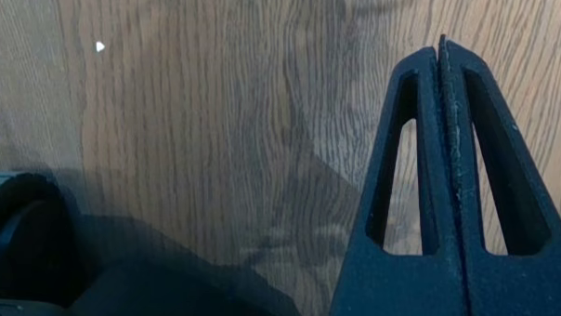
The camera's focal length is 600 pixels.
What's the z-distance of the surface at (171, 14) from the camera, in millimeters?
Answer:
453
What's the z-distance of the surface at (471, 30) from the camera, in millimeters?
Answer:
415
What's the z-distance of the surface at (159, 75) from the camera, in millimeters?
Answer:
482
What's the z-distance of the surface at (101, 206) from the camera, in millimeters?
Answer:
561
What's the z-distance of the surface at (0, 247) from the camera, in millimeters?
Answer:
470
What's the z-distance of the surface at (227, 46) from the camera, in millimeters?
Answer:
458
